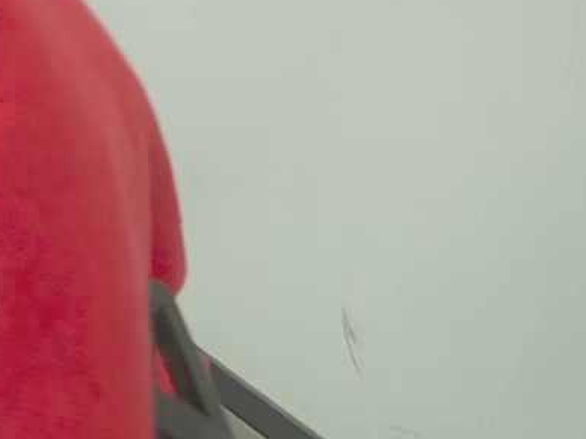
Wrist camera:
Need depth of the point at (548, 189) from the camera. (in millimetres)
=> About 536 mm
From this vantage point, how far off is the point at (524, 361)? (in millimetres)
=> About 579 mm
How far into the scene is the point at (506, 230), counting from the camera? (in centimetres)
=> About 55.5 cm
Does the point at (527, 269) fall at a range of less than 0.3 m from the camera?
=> No
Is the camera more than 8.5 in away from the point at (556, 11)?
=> Yes
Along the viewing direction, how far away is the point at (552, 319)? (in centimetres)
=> About 56.1 cm
